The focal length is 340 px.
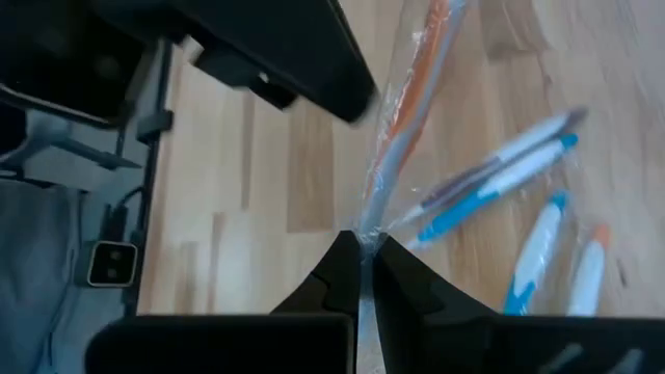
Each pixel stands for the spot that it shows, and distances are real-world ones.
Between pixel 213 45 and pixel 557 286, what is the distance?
22.5 cm

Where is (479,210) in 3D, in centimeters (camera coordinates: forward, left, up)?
(23.2, -10.1, -1.5)

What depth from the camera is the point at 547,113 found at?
228mm

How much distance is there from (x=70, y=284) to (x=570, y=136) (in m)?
0.83

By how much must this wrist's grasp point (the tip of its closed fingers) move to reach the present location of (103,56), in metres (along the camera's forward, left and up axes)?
(0.013, 0.094, 0.066)

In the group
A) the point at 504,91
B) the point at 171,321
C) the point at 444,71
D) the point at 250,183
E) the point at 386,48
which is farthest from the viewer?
the point at 250,183

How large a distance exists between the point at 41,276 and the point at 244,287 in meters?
0.56

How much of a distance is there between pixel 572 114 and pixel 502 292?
12.5cm

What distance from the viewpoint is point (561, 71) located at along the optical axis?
23.1cm

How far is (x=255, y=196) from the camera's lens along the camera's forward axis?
12.66 inches

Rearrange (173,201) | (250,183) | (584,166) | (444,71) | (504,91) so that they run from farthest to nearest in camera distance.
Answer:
(173,201), (250,183), (444,71), (504,91), (584,166)

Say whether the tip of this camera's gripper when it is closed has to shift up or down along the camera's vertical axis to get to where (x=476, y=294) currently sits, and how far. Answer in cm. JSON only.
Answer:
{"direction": "down", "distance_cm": 5.1}

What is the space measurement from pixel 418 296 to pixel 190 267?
31.9 cm

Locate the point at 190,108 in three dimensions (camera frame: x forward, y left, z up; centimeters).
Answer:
(39.8, 16.8, 9.4)

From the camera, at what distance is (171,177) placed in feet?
1.25

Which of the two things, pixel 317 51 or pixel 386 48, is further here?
pixel 386 48

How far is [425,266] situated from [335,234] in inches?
7.80

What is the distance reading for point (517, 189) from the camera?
0.22 m

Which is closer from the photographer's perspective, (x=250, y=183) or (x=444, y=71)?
(x=444, y=71)

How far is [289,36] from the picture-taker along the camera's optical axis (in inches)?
2.88

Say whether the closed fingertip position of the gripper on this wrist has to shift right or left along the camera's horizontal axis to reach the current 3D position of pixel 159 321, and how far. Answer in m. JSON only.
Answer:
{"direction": "left", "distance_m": 0.029}

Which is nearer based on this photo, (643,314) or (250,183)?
(643,314)

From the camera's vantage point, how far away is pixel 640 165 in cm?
19.8

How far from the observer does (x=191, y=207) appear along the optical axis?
356 millimetres

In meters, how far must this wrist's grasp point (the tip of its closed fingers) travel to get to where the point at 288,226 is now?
0.19

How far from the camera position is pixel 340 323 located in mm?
37

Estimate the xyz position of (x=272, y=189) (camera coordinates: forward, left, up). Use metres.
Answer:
(0.314, 0.056, -0.002)
